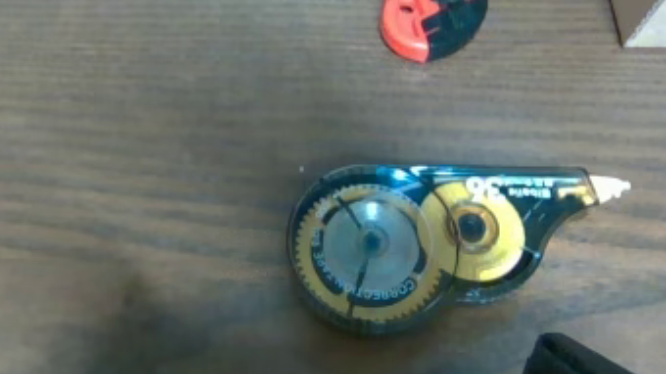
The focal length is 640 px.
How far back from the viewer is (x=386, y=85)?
239 millimetres

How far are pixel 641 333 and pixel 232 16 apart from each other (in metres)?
0.178

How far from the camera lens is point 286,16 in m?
0.256

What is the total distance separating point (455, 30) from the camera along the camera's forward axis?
0.233 meters

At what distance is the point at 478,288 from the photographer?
183mm

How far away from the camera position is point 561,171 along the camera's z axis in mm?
219

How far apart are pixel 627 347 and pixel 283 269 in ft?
0.325

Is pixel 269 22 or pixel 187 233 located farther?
pixel 269 22

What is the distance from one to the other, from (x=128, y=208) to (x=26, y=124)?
0.059 metres

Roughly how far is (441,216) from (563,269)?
4.5 centimetres

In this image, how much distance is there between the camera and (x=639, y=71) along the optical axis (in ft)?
0.800

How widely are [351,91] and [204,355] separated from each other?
0.354ft

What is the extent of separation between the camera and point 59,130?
8.92 inches

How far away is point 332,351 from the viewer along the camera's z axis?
191 mm

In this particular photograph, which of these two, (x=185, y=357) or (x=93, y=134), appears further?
(x=93, y=134)

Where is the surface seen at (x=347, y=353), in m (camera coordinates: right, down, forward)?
(0.003, 0.048, 0.192)

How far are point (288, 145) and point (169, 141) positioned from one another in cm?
4.3

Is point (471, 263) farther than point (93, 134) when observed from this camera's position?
No

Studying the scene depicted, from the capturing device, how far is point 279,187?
0.218 m

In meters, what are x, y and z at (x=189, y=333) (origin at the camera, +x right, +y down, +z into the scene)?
(-0.044, 0.045, 0.192)

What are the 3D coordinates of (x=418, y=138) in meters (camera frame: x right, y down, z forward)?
(0.028, -0.017, 0.229)
